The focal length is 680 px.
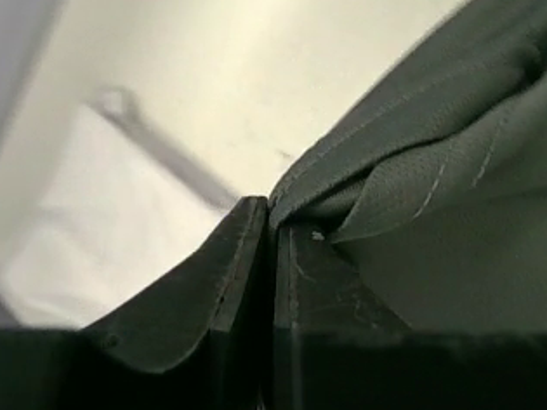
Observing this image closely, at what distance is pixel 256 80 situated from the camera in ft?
1.68

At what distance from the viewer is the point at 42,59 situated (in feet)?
2.11

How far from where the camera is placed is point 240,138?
520 mm

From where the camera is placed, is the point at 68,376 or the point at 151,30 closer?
the point at 68,376

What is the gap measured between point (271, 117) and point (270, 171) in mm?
40

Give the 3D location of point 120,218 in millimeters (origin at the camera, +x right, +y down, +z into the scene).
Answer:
(-120, 9, 543)

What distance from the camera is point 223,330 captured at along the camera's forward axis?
0.08m

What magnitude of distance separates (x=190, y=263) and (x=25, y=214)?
0.59 m

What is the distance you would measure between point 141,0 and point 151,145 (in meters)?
0.13

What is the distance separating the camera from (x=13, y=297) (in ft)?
2.18

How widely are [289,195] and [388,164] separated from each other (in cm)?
2.1

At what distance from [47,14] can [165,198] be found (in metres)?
0.26

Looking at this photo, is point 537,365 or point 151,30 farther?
point 151,30

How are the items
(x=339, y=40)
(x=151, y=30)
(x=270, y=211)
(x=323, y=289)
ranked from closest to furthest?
(x=323, y=289)
(x=270, y=211)
(x=339, y=40)
(x=151, y=30)

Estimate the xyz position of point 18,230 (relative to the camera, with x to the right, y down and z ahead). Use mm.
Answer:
(-244, 23, 662)

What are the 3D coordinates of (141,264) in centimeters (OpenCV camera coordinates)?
(-10.1, 4.5, 53.4)

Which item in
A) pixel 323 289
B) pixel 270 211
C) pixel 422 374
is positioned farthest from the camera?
pixel 270 211

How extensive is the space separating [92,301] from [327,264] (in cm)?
49.2

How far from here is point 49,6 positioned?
64.0 centimetres

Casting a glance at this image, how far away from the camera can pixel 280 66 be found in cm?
49.9

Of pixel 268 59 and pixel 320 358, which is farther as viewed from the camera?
pixel 268 59

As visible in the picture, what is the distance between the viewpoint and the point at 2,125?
2.272 ft

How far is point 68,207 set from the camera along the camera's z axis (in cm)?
58.0
